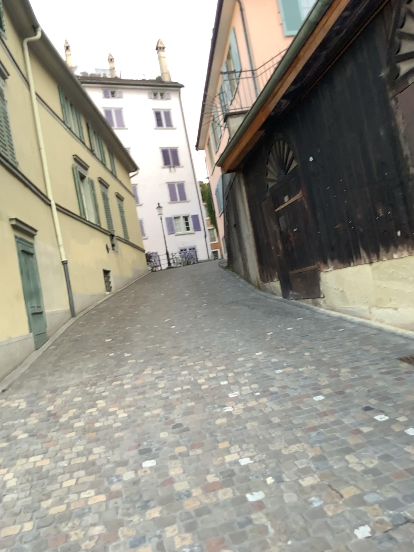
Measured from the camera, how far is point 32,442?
382 centimetres

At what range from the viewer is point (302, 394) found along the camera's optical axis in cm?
400

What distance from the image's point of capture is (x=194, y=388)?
4.58 meters

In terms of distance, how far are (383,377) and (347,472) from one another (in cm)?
164

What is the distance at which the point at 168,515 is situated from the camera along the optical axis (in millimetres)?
2514

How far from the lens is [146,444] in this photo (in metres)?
3.45

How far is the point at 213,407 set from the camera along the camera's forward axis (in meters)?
4.00

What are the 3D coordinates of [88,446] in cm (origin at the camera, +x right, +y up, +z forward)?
(-93, -134, 357)

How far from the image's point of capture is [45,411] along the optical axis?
4547mm

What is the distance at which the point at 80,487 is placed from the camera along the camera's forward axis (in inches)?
116

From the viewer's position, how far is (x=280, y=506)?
2445mm

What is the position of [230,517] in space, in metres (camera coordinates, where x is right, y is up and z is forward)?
(0.12, -1.28, 2.42)

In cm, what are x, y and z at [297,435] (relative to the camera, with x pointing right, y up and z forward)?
(63, -114, 324)

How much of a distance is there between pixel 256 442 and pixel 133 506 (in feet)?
3.23
